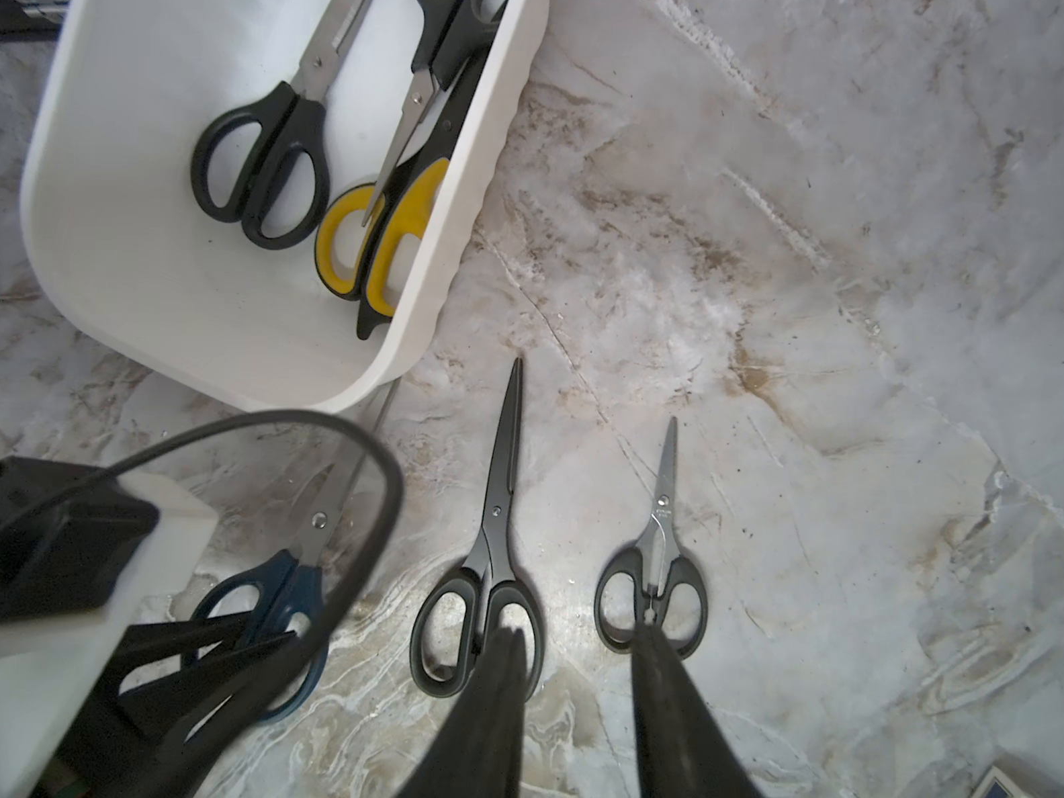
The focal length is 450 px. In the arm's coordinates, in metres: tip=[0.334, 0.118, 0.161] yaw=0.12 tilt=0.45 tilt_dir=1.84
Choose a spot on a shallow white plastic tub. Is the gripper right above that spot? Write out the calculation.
Shallow white plastic tub: pixel (224, 312)
Where the gripper would land: (603, 489)
Offset right in the image ≈ -0.207 m
Offset up in the image ≈ 0.088 m
Image right, in the arm's axes = (cos(yaw), sin(yaw)) = (cos(0.12), sin(0.12)) = (0.993, 0.120)
Image up, in the arm's axes = (-sin(yaw), cos(yaw)) = (-0.120, 0.993)
Move = offset right · image right + offset up · image up = -0.207 · (0.993, 0.120) + 0.088 · (-0.120, 0.993) = (-0.216, 0.063) m
Target = tip + move = (0.334, 0.118) + (-0.216, 0.063) = (0.118, 0.181) m
Length of the move = √((-0.216)² + 0.063²) = 0.225 m
Lined up (within 0.02 m)? 0.225 ≥ 0.02, so no
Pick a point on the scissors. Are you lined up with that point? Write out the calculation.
Scissors: pixel (484, 567)
Where the gripper would land: (603, 489)
Offset right in the image ≈ -0.063 m
Offset up in the image ≈ -0.040 m
Image right, in the arm's axes = (cos(yaw), sin(yaw)) = (cos(0.12), sin(0.12)) = (0.993, 0.120)
Image up, in the arm's axes = (-sin(yaw), cos(yaw)) = (-0.120, 0.993)
Move = offset right · image right + offset up · image up = -0.063 · (0.993, 0.120) + (-0.040) · (-0.120, 0.993) = (-0.058, -0.047) m
Target = tip + move = (0.334, 0.118) + (-0.058, -0.047) = (0.276, 0.071) m
Length of the move = √((-0.058)² + (-0.047)²) = 0.075 m
Lined up (within 0.02 m)? 0.075 ≥ 0.02, so no
